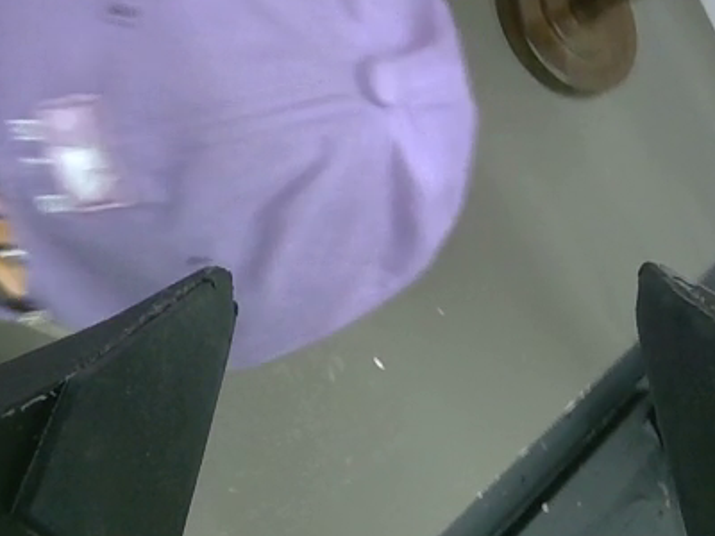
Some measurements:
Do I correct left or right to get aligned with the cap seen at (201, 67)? left
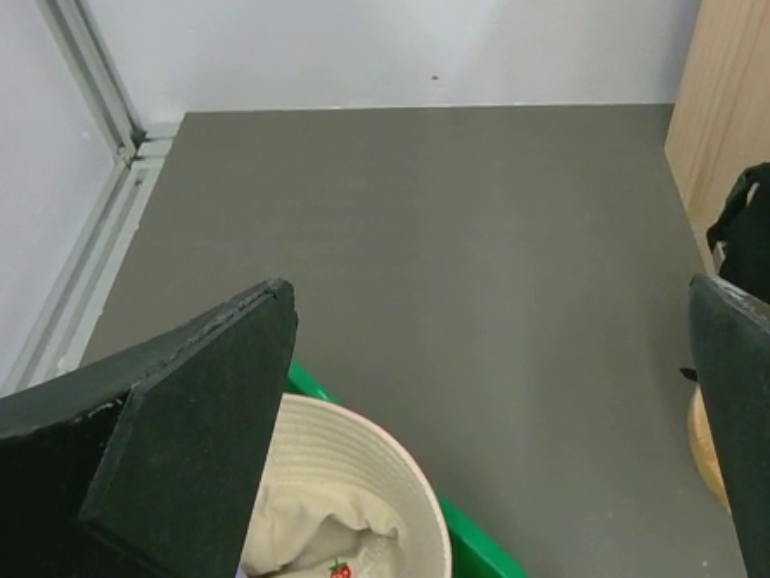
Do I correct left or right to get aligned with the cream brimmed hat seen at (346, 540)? left
